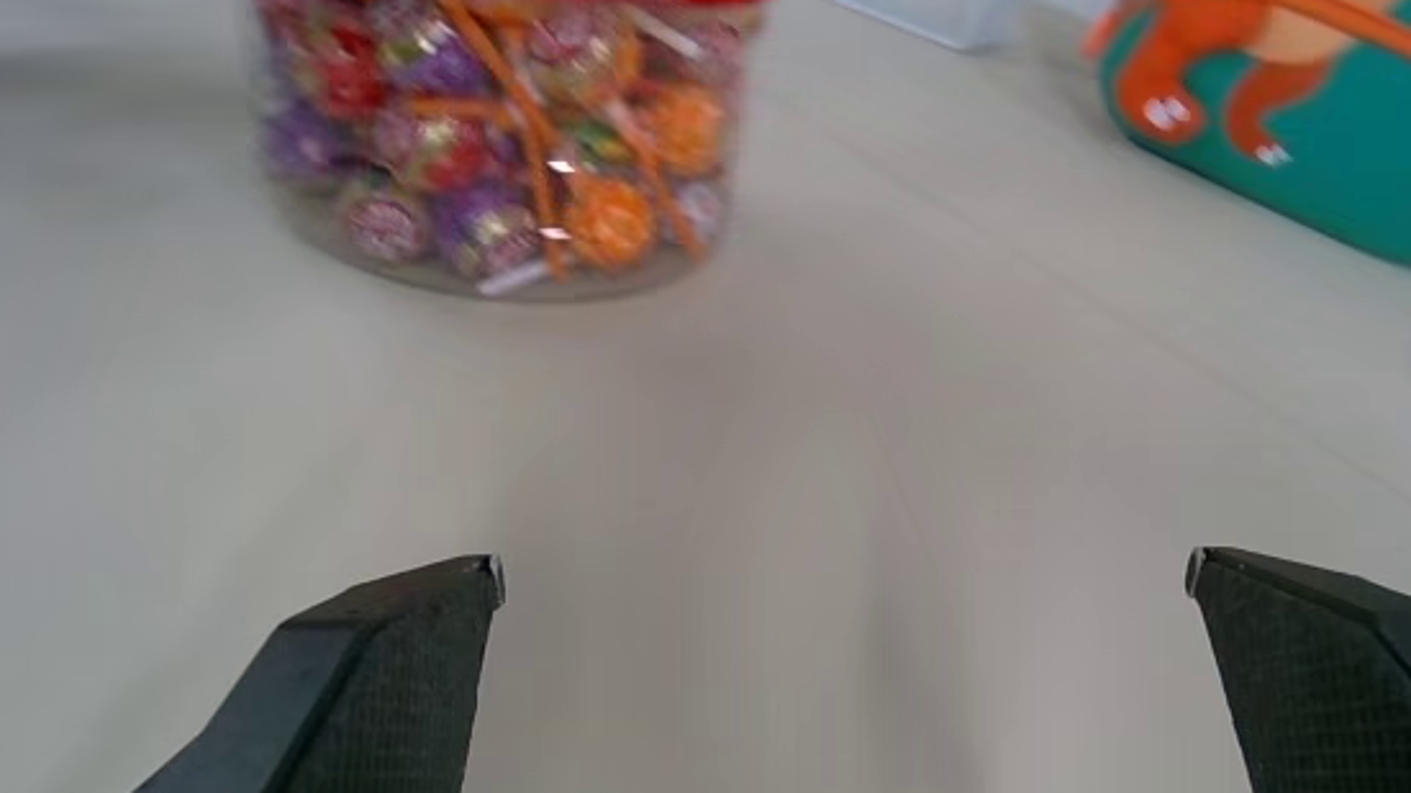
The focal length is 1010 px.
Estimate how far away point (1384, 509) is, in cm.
27.3
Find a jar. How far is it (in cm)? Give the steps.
Location: (498, 96)
Edge pixels: (255, 107), (740, 107)
Size in pixels = 740 − 255 = 485 px
True size ≈ 11.9 cm
Distance from the camera = focal length × true size ÷ size in pixels = 1010 × 11.9 ÷ 485 = 24.8 cm
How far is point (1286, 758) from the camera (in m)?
0.085
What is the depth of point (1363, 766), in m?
0.074
